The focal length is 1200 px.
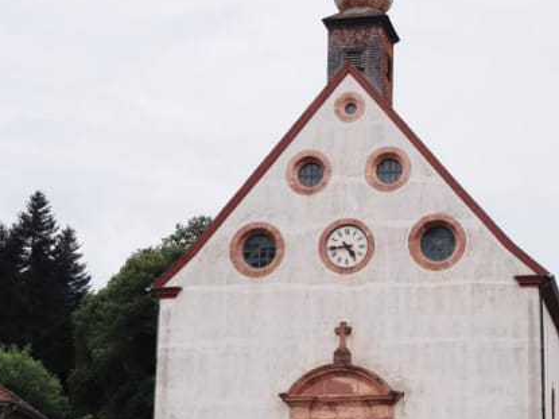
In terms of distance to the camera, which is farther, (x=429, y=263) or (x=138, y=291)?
(x=138, y=291)

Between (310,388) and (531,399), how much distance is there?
6.08 metres

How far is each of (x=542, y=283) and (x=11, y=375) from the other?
106 ft

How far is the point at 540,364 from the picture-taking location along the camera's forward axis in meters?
31.7

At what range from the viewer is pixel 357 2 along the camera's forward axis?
39400mm

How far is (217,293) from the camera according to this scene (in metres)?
34.9

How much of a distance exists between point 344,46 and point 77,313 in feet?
94.8

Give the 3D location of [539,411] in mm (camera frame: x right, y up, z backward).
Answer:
(6847, -5350, -31252)

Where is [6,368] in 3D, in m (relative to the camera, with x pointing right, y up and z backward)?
(-12.47, -7.33, -57.45)

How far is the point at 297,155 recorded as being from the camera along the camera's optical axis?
116 ft

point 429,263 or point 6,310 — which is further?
point 6,310

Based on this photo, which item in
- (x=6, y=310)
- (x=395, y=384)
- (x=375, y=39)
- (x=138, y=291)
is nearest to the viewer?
(x=395, y=384)

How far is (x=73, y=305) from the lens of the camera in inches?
3066

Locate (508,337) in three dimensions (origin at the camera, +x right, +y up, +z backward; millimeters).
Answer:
(6172, -3466, -32087)

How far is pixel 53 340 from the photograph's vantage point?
236 feet

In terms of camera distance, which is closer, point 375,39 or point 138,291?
point 375,39

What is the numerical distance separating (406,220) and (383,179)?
148cm

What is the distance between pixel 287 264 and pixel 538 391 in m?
7.99

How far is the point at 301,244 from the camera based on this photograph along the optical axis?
3460 cm

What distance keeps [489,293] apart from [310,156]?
6.73 m

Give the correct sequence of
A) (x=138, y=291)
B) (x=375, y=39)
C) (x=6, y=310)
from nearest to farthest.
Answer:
(x=375, y=39) → (x=138, y=291) → (x=6, y=310)

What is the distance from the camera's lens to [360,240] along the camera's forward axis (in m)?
34.1

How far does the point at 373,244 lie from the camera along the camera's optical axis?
33.9 meters
